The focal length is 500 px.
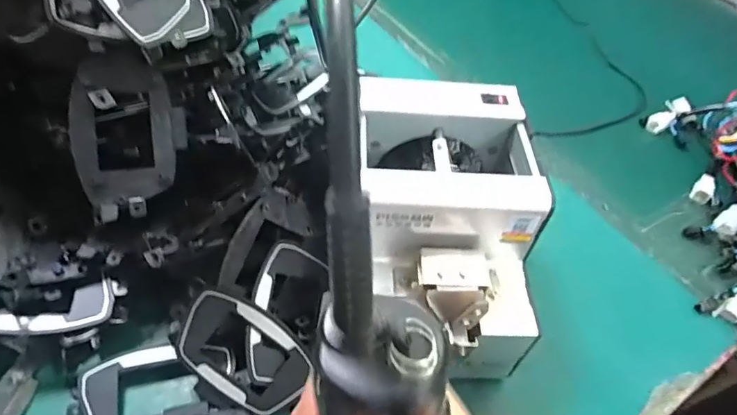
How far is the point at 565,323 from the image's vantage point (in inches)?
17.46

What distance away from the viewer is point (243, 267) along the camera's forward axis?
37.7 centimetres

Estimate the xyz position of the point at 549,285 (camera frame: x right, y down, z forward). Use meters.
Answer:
(0.164, 0.071, 0.454)

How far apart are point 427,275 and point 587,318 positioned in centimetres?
20.9

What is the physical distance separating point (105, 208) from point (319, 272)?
0.513ft

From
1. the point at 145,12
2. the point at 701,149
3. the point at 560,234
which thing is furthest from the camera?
the point at 701,149

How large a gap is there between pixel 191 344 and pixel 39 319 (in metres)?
0.103

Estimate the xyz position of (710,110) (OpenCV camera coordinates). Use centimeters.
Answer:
(40.8, -11.6, 60.0)

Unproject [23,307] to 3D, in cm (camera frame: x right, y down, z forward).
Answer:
(-23.5, 6.8, 34.4)

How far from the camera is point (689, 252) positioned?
1.614 feet

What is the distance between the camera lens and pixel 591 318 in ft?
1.470

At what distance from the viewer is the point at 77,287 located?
0.360 m

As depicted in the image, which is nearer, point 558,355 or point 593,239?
point 558,355

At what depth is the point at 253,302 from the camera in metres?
0.366

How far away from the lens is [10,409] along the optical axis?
34.3 cm

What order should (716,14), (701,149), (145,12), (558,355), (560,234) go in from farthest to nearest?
1. (716,14)
2. (701,149)
3. (560,234)
4. (558,355)
5. (145,12)

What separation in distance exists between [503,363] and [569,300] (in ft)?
0.428

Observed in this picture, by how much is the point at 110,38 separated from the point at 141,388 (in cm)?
24.4

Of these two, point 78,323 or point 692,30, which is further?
point 692,30

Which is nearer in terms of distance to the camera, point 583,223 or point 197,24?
point 197,24

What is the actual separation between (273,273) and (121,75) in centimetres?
17.3

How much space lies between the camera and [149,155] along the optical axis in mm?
346

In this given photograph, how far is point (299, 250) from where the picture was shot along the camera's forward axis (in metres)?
0.388
